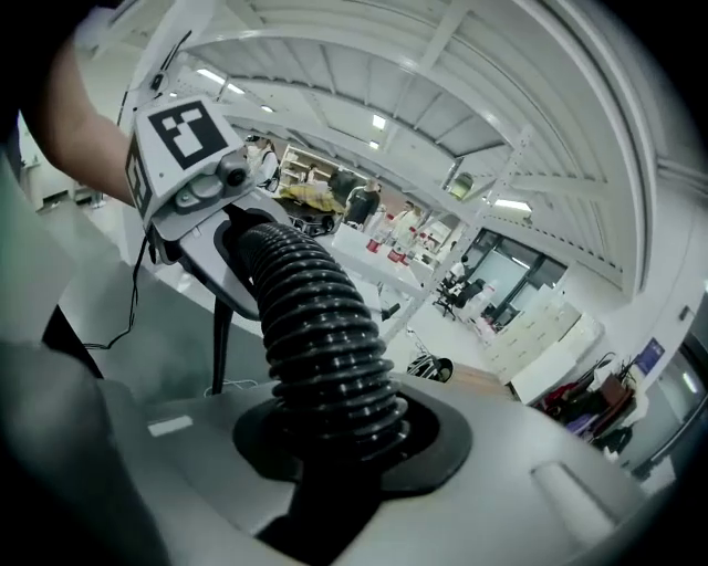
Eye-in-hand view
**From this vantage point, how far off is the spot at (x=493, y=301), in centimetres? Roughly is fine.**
Somewhere near 371 centimetres.

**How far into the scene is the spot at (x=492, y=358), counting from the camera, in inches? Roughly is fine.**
That's 100 inches.

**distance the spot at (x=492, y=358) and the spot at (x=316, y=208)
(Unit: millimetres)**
It comes to 3846 millimetres.

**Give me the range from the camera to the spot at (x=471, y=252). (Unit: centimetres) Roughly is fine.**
Around 512 centimetres.

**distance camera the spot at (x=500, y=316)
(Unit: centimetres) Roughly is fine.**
I'd say 357 centimetres.

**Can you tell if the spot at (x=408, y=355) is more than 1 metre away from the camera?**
Yes.

